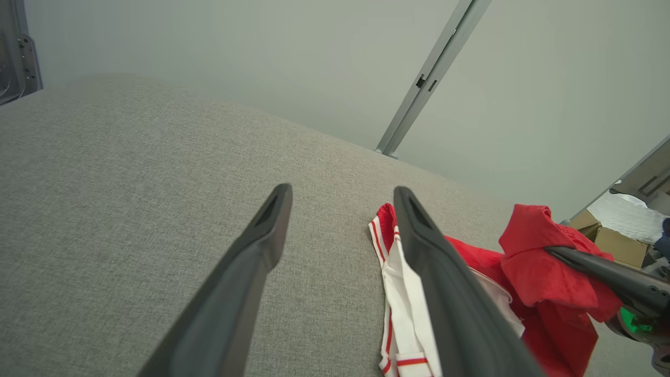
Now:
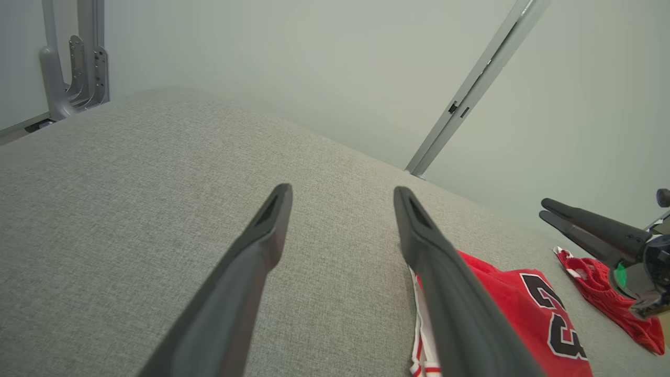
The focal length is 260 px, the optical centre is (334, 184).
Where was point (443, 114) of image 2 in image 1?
[410, 88]
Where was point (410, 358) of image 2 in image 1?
[379, 352]
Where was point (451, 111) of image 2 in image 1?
[419, 85]
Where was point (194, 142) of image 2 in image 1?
[126, 135]
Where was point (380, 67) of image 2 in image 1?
[342, 41]
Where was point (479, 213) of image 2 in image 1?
[449, 188]
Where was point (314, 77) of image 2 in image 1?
[272, 55]
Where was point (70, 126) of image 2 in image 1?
out of view
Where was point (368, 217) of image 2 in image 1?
[332, 203]
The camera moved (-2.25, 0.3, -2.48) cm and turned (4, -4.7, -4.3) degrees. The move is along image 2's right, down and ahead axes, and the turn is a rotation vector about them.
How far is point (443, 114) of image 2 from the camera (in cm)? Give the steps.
Same point in image 1: (410, 88)
Lens distortion: small
Corrected for the turn = (410, 88) rotated by (-4, 4.7, 4.3) degrees = (438, 112)
Parallax in x = 438 - 443 = -5 px, too small to triangulate
Depth: about 72.8 cm
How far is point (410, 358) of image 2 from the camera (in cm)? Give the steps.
Same point in image 1: (379, 352)
Lens distortion: small
Corrected for the turn = (379, 352) rotated by (-4, 4.7, 4.3) degrees = (390, 386)
Parallax in y = 386 - 358 = 28 px
Pixels from centre = 386 - 184 = 202 px
Depth = (focal length * move down - pixels from centre * move ahead) / parallax = (260 * 0.3 - 202 * (-2.48)) / 28 = (78 - (-500.96)) / 28 = 578.96 / 28 = 20.7 cm
